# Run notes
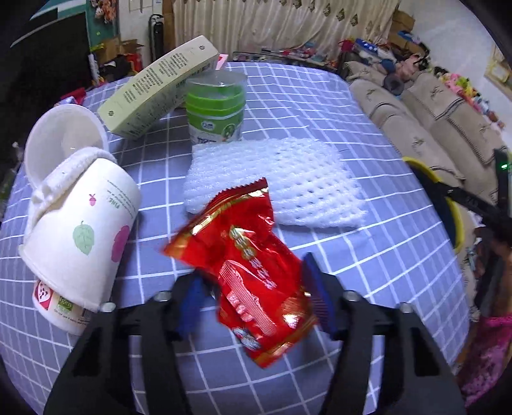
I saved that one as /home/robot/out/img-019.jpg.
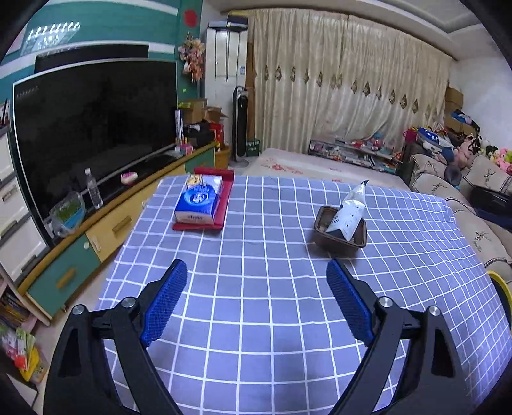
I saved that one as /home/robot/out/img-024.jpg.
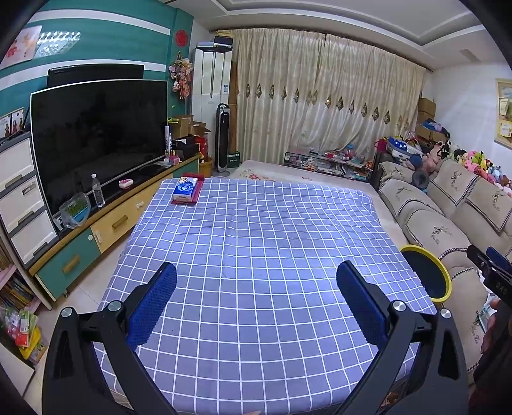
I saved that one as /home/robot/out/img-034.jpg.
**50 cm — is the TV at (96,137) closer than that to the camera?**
Nope

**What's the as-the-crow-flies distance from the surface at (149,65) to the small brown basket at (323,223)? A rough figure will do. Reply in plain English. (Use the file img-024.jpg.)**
Straight line: 170 cm.

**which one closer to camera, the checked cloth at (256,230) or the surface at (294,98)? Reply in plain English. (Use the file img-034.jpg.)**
I'd say the checked cloth at (256,230).

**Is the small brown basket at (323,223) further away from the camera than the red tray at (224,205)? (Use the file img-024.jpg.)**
Nope

